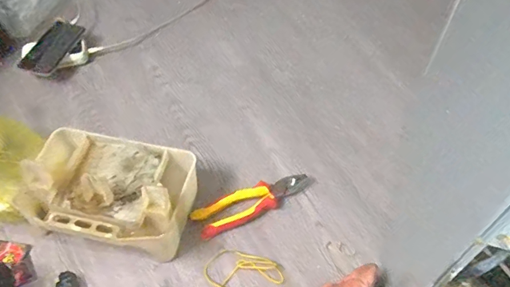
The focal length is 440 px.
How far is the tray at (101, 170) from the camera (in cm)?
67.7
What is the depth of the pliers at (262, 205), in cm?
70.7
